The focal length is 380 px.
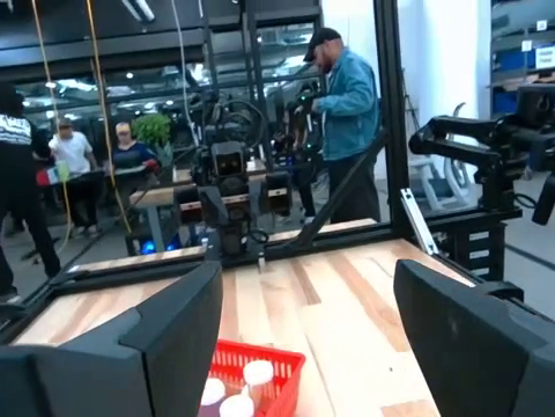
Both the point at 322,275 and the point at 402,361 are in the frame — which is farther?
the point at 322,275

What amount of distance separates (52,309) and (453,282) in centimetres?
79.7

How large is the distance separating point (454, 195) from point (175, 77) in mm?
2852

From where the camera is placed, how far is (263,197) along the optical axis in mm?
605

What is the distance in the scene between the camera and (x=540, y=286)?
2.291 meters

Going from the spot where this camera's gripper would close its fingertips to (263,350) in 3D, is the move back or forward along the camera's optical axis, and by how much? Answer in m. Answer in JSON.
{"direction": "forward", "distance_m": 0.272}

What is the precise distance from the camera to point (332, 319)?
0.544 meters

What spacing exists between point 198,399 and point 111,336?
0.033 metres

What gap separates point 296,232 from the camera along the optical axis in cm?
91.7

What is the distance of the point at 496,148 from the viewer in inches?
33.26

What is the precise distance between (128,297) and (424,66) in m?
3.624

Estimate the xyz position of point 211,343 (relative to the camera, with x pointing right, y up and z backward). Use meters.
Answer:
(-0.017, -0.034, -0.094)

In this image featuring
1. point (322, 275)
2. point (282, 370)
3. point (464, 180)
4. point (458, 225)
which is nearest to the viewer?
point (282, 370)

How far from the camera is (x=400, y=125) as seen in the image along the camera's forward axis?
0.793 m

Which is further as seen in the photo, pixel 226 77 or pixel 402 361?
pixel 226 77

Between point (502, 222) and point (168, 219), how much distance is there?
233.1cm

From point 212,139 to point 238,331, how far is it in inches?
12.17

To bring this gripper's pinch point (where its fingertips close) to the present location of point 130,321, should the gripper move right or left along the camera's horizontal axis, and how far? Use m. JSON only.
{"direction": "left", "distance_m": 0.038}

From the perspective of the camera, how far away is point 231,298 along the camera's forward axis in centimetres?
65.5

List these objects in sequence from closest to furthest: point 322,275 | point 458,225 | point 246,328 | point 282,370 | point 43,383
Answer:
1. point 43,383
2. point 282,370
3. point 246,328
4. point 322,275
5. point 458,225

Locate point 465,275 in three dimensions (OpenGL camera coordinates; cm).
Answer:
(32.0, -11.3, -63.2)

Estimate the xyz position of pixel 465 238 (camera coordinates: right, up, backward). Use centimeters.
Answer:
(43.8, -6.9, -86.7)

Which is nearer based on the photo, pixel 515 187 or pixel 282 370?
pixel 282 370

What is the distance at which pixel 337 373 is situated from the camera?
1.388ft

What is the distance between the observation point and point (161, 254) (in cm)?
95.7

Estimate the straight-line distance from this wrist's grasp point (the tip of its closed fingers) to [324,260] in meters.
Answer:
0.688

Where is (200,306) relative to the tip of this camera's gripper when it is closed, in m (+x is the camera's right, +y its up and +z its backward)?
(-0.028, -0.002, 0.024)
